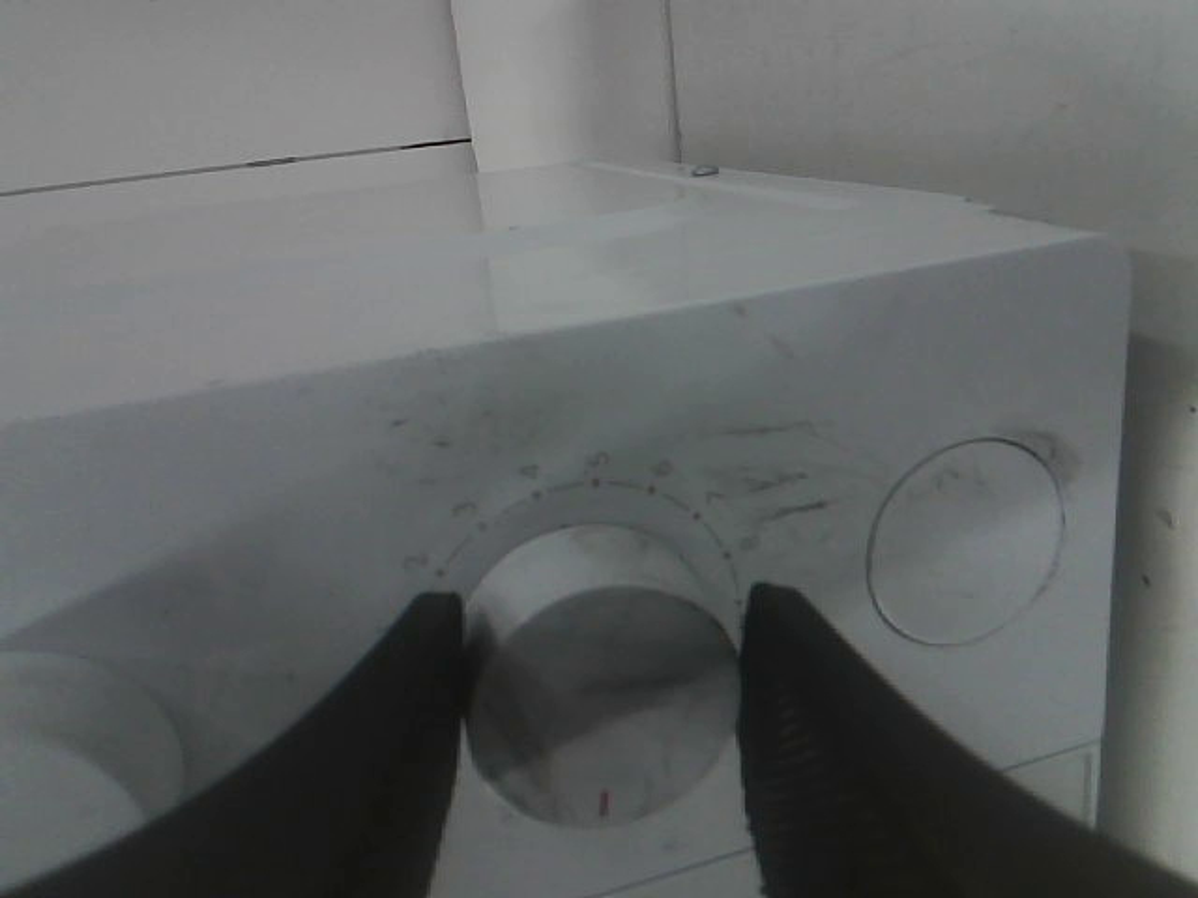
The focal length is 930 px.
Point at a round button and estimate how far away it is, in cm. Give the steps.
Pixel: (968, 543)
Edge pixels: (885, 621), (1044, 462)
Apparent size = √((1044 − 885)² + (621 − 462)²) = 225 px
True size ≈ 3.5 cm
Depth = focal length × true size ÷ apparent size = 930 × 3.5 ÷ 225 = 14.5 cm
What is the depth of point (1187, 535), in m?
0.166
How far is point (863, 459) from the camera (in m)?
0.140
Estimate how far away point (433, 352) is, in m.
0.120
